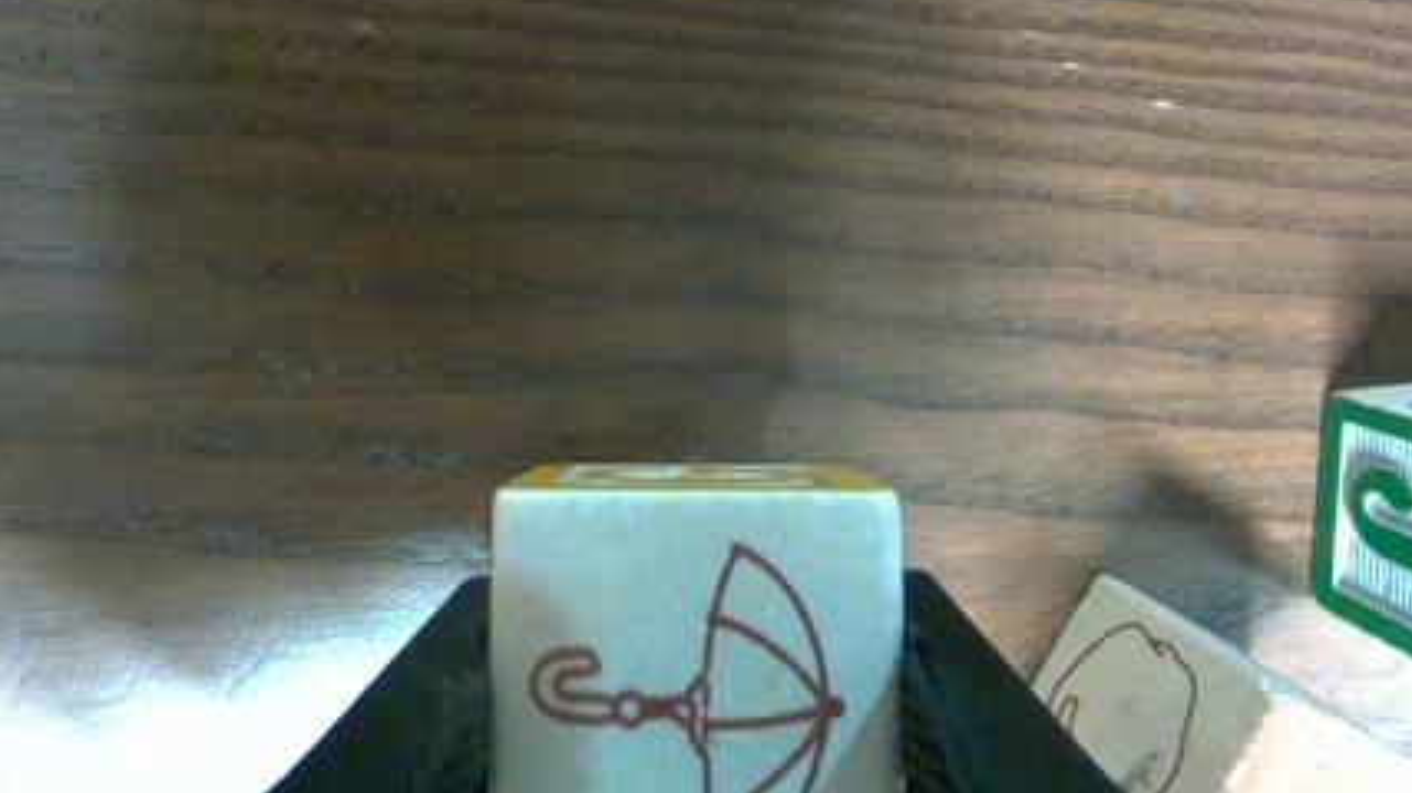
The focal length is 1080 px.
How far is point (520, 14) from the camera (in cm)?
10.7
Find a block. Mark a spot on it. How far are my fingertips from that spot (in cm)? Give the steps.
Where the fingertips would meet: pixel (678, 636), depth: about 9.5 cm
Block: pixel (692, 579), depth: about 7.7 cm
Forward = object depth - fingertip depth = 7.7 - 9.5 = -1.8 cm
Right of the fingertips: about 0.1 cm
Down from the fingertips: about -1.0 cm
Straight-line distance = sqrt(forward^2 + right^2 + down^2) = sqrt((-1.8)^2 + 0.1^2 + (-1.0)^2) = 2.1 cm
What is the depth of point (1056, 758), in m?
0.063
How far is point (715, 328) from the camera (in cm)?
11.6
